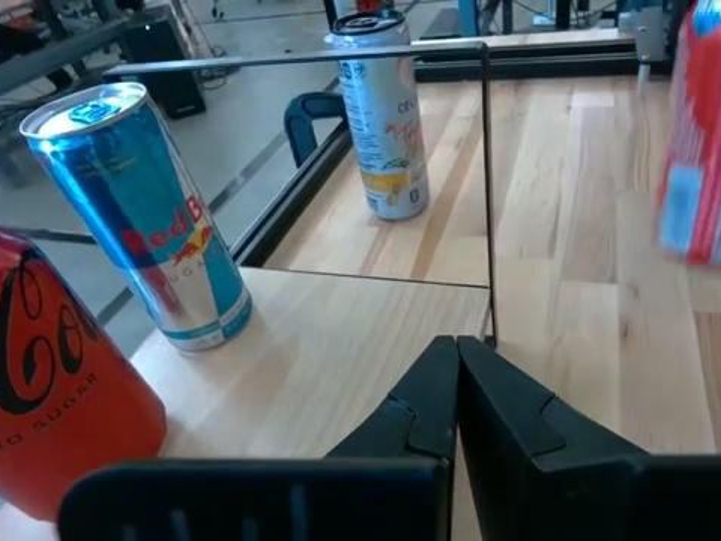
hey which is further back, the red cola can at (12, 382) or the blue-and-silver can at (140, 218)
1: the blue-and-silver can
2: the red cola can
1
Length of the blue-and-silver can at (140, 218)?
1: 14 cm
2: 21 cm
1
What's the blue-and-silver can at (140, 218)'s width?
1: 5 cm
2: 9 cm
1
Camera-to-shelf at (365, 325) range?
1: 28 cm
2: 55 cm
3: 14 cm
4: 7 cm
1
